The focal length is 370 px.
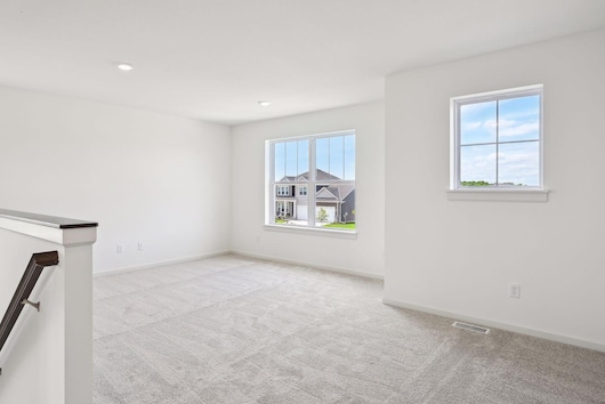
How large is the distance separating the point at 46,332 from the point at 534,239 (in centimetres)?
344

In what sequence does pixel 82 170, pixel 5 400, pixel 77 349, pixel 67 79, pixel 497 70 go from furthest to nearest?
pixel 82 170 → pixel 67 79 → pixel 497 70 → pixel 5 400 → pixel 77 349

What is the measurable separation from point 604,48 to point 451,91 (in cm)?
111

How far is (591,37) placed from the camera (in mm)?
2879

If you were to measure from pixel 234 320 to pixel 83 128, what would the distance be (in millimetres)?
3413

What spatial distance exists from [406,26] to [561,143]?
61.0 inches

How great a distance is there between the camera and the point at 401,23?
2700 mm

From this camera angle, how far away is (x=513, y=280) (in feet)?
10.8

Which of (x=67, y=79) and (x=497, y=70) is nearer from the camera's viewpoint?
(x=497, y=70)

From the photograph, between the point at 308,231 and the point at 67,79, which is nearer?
the point at 67,79

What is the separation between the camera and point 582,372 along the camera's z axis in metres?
2.60

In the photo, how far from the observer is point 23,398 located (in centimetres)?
207

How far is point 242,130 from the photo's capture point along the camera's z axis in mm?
6798

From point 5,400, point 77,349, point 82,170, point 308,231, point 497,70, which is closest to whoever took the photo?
point 77,349

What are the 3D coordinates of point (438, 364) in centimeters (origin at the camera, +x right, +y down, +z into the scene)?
(95, 113, 268)

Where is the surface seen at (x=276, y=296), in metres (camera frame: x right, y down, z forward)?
(-0.29, 1.06, 4.27)

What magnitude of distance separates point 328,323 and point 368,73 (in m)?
2.51

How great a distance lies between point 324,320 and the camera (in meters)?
3.53

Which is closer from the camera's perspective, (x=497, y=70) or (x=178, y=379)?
(x=178, y=379)

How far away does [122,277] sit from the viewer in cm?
508

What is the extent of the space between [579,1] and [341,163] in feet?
11.4

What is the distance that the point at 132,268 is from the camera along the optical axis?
18.0 feet

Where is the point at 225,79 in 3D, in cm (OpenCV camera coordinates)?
(-84, -134, 400)
